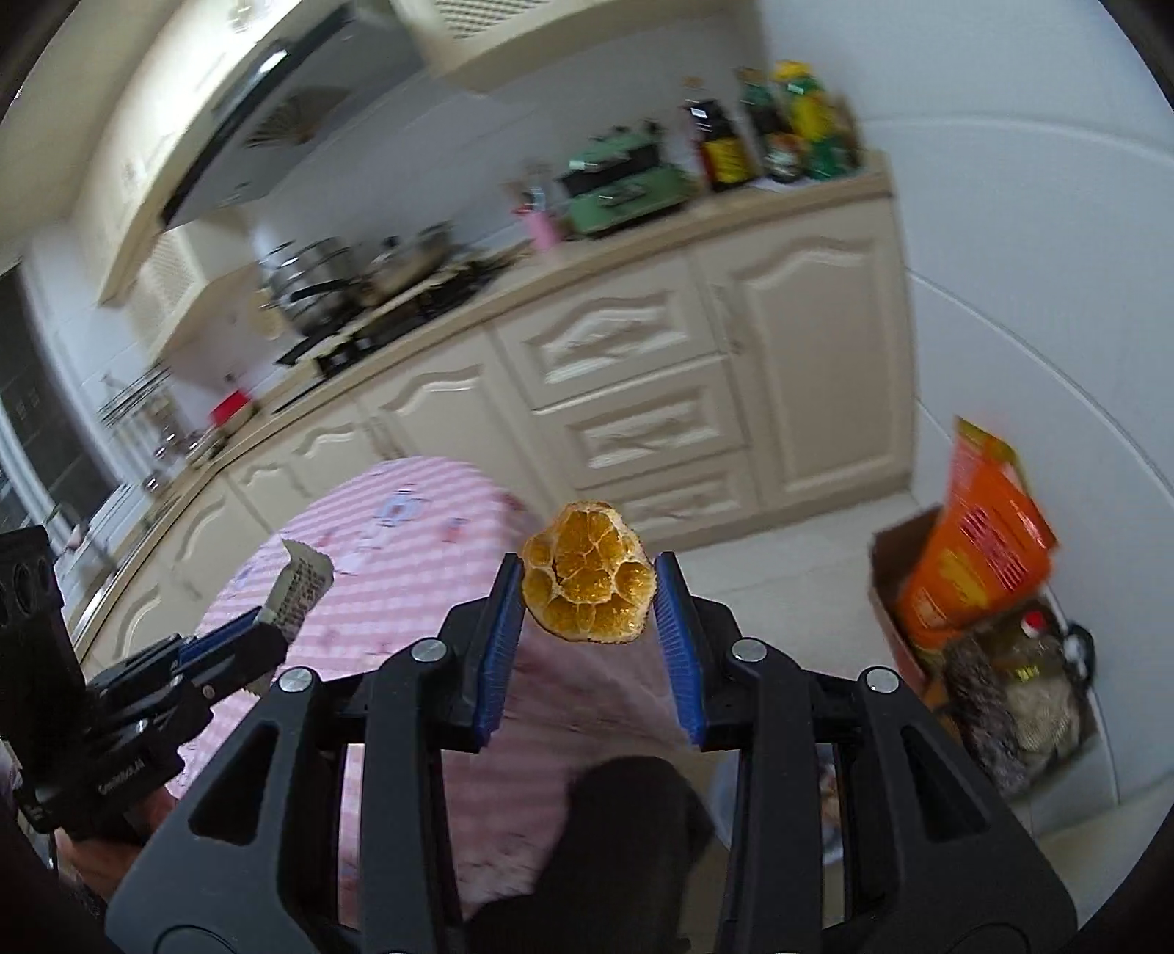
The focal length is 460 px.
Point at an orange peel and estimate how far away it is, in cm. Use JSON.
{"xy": [588, 580], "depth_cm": 11.8}
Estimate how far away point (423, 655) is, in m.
0.077
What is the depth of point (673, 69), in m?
0.896
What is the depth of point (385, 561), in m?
0.379
